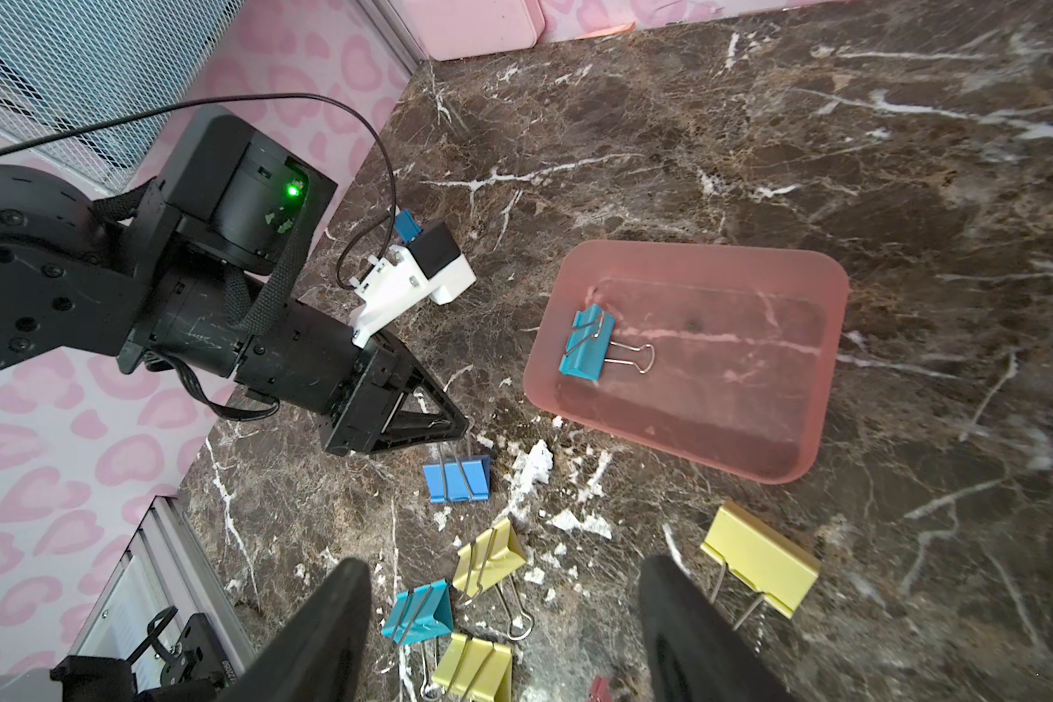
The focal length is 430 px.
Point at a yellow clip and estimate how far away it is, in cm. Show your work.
Location: (780, 571)
Edges: (742, 581), (776, 532)
Size in pixels = √((776 - 742)² + (581 - 532)²) = 60 px
Actual size ≈ 3.4 cm
Depth = focal length · actual size / size in pixels = 430 · 3.4 / 60 = 24.4 cm
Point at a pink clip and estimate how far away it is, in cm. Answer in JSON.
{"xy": [598, 693], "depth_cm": 24.1}
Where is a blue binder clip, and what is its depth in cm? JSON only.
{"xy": [589, 342], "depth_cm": 33.1}
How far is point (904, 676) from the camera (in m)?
0.202
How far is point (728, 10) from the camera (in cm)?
41.5
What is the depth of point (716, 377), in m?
0.291
